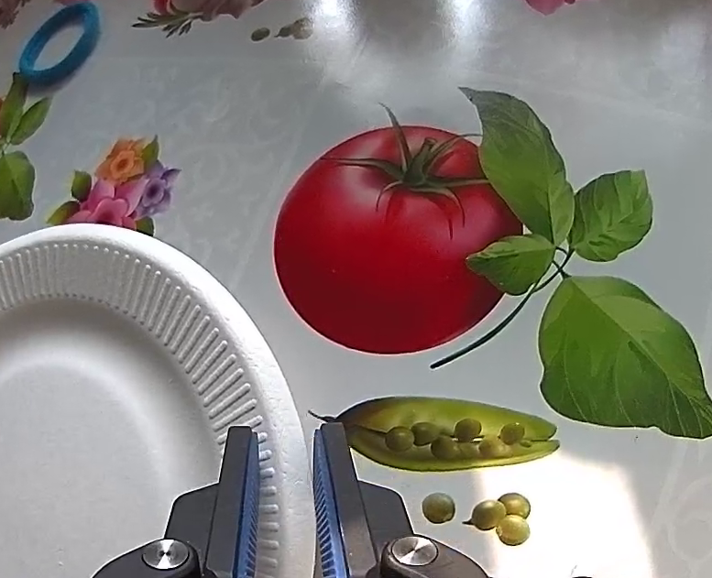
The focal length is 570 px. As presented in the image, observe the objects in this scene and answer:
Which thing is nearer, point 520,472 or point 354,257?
point 520,472

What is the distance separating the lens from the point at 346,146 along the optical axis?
0.17 meters

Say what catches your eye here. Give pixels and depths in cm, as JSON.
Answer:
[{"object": "tabletop", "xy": [461, 59], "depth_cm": 16.6}]

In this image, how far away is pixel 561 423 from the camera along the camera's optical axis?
0.401 ft

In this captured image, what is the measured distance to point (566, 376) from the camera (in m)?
0.13

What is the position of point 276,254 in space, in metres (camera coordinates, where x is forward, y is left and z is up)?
(0.160, 0.023, 0.010)

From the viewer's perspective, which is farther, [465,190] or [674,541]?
[465,190]

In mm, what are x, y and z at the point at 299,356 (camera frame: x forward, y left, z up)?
(147, 15, -18)

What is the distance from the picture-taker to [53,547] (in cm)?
14.0

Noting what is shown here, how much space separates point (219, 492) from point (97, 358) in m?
0.08

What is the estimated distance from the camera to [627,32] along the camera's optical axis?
153mm

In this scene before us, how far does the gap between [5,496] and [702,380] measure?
205mm

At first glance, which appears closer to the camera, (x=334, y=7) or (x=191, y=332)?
(x=191, y=332)

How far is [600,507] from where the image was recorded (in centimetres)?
11.3

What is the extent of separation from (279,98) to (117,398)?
0.362 feet

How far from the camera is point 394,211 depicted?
15.4 centimetres

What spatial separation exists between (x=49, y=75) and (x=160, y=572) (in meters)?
0.25

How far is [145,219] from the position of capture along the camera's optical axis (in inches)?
7.11
